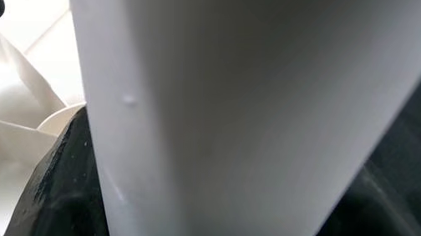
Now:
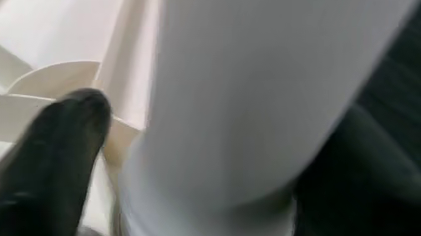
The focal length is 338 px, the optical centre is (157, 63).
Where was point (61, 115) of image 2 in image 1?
on the gripper
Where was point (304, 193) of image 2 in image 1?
on the gripper
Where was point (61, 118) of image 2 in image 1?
on the gripper
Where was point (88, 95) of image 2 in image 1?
on the gripper
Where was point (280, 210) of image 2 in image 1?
on the gripper
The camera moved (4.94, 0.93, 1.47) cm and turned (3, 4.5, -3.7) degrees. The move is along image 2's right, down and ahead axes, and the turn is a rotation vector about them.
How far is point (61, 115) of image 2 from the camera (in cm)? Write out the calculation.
Match in image 1: it moves with the camera, so can't triangulate
Estimated depth: about 7.2 cm
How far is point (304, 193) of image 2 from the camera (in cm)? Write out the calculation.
Match in image 1: it moves with the camera, so can't triangulate
Estimated depth: about 6.5 cm
